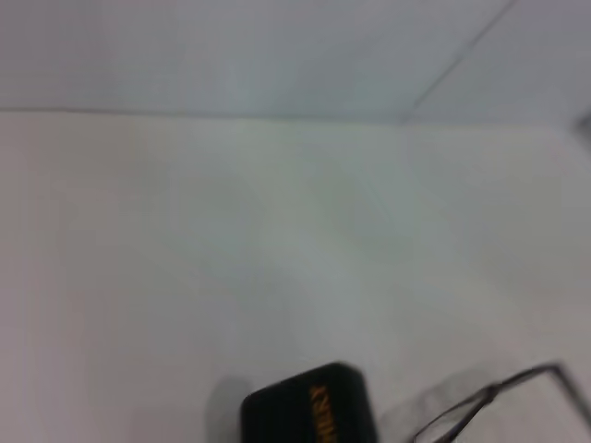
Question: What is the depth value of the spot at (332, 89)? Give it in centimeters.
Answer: 45.5 cm.

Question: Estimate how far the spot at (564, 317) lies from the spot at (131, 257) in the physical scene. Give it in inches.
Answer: 15.4 in.

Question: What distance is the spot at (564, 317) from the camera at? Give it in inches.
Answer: 20.1 in.

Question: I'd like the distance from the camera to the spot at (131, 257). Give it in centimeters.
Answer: 32.5 cm.

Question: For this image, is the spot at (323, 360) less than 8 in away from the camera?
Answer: No.

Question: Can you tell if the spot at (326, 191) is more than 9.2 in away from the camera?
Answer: Yes.

